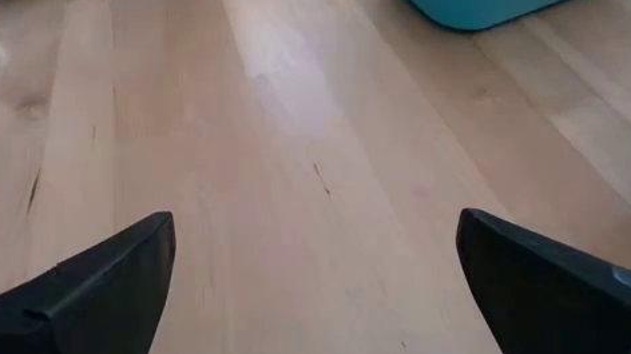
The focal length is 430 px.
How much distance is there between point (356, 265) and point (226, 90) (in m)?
0.148

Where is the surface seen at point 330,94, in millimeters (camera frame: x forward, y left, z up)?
(266, -9, 51)

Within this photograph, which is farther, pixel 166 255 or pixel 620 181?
pixel 620 181

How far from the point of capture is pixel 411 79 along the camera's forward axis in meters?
0.265

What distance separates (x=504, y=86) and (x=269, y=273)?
0.554ft

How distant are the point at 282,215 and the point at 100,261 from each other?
0.145 meters

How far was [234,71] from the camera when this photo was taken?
0.291m

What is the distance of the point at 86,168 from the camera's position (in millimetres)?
253

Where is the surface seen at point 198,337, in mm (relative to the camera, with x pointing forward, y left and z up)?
(186, 51, -69)

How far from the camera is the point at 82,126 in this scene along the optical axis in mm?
276

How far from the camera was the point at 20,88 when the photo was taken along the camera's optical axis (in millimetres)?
310

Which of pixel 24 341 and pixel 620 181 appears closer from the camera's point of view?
pixel 24 341

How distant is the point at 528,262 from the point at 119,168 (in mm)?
228

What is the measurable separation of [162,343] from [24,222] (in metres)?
0.119

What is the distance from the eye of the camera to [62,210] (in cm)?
23.6

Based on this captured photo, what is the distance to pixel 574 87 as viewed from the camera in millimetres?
246

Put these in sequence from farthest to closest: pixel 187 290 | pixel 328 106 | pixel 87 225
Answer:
pixel 328 106, pixel 87 225, pixel 187 290

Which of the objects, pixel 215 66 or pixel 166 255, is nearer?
pixel 166 255

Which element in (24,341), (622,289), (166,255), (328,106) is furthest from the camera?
(328,106)

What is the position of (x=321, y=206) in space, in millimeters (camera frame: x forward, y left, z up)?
(219, -2, -15)

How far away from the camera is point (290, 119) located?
25.7 centimetres

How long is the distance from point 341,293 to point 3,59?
34.3 cm

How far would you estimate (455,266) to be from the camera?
0.193 metres
